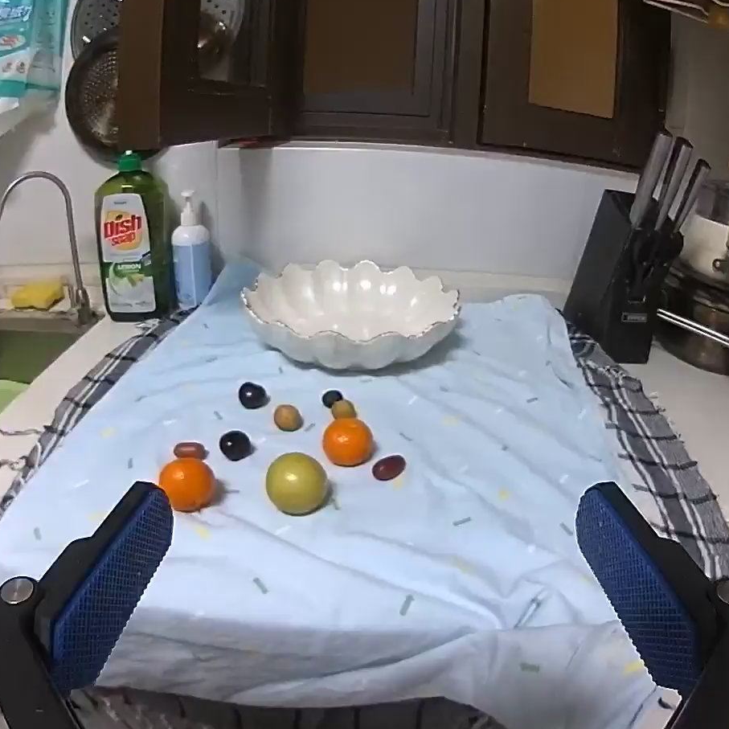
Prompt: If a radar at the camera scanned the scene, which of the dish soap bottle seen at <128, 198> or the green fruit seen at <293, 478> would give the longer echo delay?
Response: the dish soap bottle

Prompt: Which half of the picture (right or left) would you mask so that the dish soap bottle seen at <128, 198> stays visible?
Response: right

